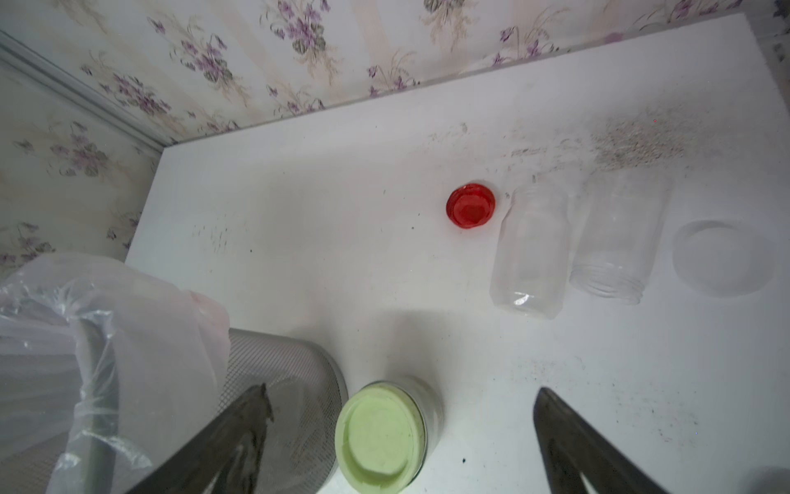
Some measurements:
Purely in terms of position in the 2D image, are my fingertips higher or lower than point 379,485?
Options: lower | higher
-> higher
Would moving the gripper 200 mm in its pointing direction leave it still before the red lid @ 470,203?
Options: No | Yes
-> Yes
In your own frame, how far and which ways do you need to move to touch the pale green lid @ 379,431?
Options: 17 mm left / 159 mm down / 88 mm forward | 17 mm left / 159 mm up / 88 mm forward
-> 17 mm left / 159 mm down / 88 mm forward
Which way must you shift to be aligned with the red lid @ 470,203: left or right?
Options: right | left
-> right
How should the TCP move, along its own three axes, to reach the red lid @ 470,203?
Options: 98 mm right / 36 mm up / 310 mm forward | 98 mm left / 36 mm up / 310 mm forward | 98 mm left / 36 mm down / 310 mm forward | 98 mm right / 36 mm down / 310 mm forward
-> 98 mm right / 36 mm down / 310 mm forward
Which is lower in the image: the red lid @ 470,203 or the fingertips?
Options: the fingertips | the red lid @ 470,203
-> the fingertips
